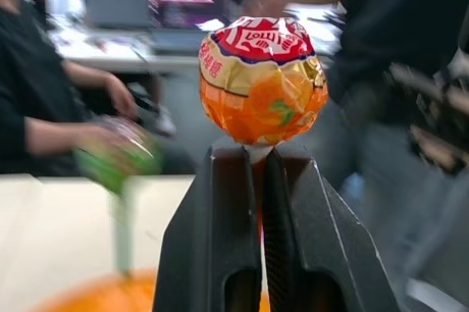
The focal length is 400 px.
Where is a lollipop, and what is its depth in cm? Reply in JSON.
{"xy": [262, 78], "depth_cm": 7.8}
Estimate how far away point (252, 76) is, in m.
0.079
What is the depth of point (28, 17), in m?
1.043
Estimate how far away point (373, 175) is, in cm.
84.0
